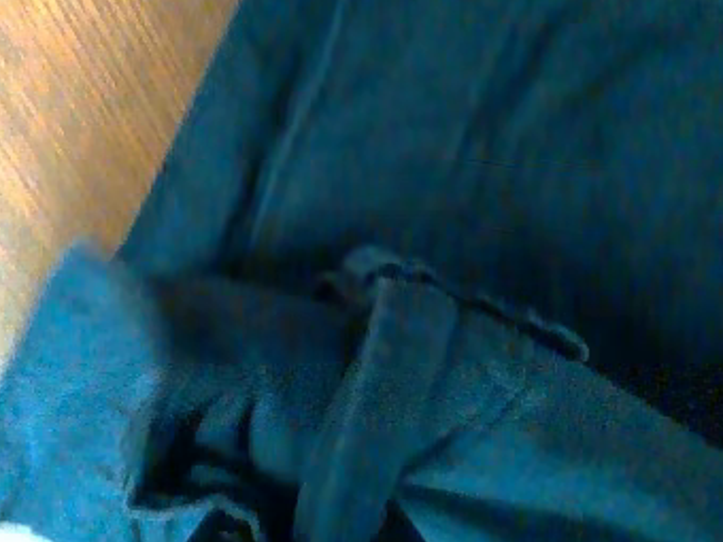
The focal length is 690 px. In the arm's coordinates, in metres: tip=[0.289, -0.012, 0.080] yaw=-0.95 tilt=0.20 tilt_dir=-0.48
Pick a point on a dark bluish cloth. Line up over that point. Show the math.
Dark bluish cloth: pixel (568, 90)
Going straight down, the gripper lands at: (251, 293)
Offset right in the image ≈ 0.086 m
Offset up in the image ≈ 0.045 m
Image right, in the arm's axes = (cos(yaw), sin(yaw)) = (cos(-0.95), sin(-0.95)) = (0.582, -0.813)
Image up, in the arm's axes = (-sin(yaw), cos(yaw)) = (0.813, 0.582)
Move = offset right · image right + offset up · image up = 0.086 · (0.582, -0.813) + 0.045 · (0.813, 0.582) = (0.087, -0.044) m
Goal = tip + move = (0.289, -0.012) + (0.087, -0.044) = (0.376, -0.056) m
Length of the move = √(0.087² + (-0.044)²) = 0.097 m
Already lined up (within 0.02 m)? 0.097 ≥ 0.02, so no
